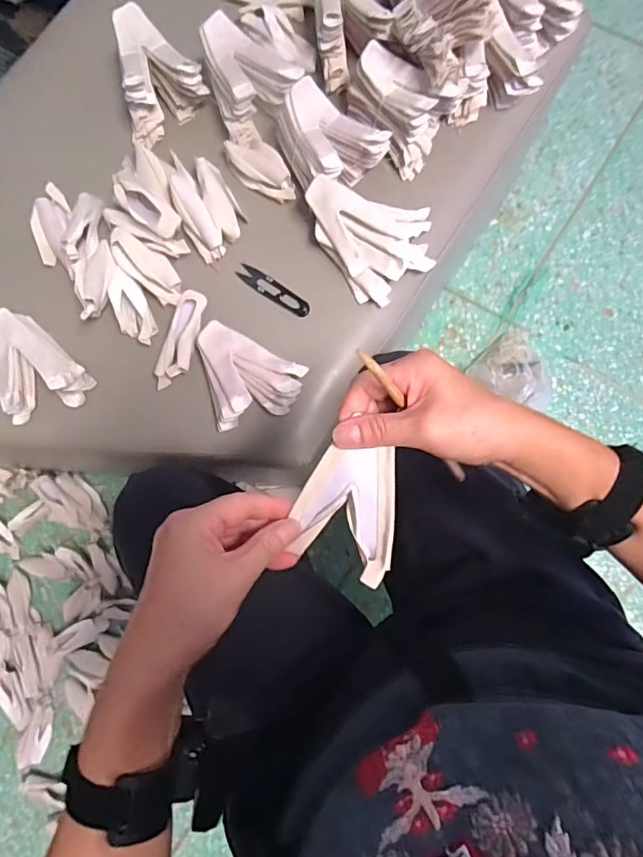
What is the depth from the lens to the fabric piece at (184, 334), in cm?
57.2
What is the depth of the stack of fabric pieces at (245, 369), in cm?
55.9
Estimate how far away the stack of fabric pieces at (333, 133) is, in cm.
59.6
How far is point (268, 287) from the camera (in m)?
0.60
